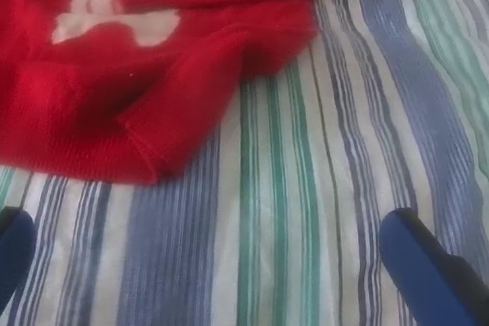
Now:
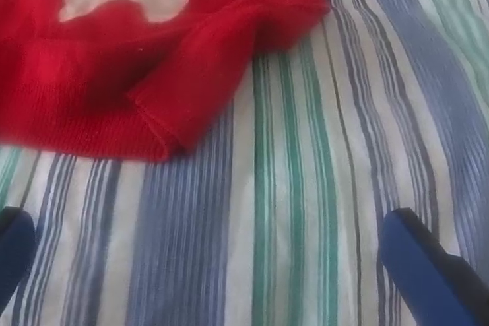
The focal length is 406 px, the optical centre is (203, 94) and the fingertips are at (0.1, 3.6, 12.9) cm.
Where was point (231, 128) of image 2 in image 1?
[217, 152]
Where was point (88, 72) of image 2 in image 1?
[79, 95]
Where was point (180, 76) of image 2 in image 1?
[168, 101]
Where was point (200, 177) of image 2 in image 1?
[187, 200]
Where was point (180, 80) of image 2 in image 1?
[168, 105]
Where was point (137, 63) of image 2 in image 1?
[127, 87]
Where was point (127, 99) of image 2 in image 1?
[117, 123]
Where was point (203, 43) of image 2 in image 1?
[192, 68]
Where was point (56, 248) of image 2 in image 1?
[48, 265]
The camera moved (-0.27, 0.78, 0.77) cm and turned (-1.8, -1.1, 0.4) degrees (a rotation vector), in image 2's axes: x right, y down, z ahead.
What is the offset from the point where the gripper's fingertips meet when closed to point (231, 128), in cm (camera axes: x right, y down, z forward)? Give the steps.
In image 1: (217, 152)
Lens distortion: small
Without the rotation = (217, 152) rotated by (1.8, 1.1, -0.4) degrees = (225, 139)
Shift in y = 139 - 128 = 11 px
Pixels from centre = 139 - 94 = 45 px
Depth = (focal length · move down - pixels from centre · move ahead) / shift = (406 · 0.78 - 45 · 0.77) / 11 = (316.68 - 34.65) / 11 = 282.03 / 11 = 25.6 cm
Right of the camera = (x - centre x) · depth / focal length = (231 - 203) · 25.6 / 406 = 1.8 cm
Down from the camera = (y - centre y) · depth / focal length = (128 - 94) · 25.6 / 406 = 2.1 cm
From the fingertips = (right, down, depth) - fingertips = (1.8, 2.1, 25.6) - (0.1, 3.6, 12.9) = (1.7, -1.5, 12.7) cm
Between the fingers? no
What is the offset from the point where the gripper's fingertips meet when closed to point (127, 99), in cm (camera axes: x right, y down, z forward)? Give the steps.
In image 1: (117, 123)
Lens distortion: small
Without the rotation = (117, 123) rotated by (1.8, 1.1, -0.4) degrees = (125, 111)
Shift in y = 111 - 99 = 12 px
Pixels from centre = 111 - 94 = 17 px
Depth = (focal length · move down - pixels from centre · move ahead) / shift = (406 · 0.78 - 17 · 0.77) / 12 = (316.68 - 13.09) / 12 = 303.59 / 12 = 25.3 cm
Right of the camera = (x - centre x) · depth / focal length = (127 - 203) · 25.3 / 406 = -4.7 cm
Down from the camera = (y - centre y) · depth / focal length = (99 - 94) · 25.3 / 406 = 0.3 cm
From the fingertips = (right, down, depth) - fingertips = (-4.7, 0.3, 25.3) - (0.1, 3.6, 12.9) = (-4.8, -3.3, 12.4) cm
Between the fingers? no
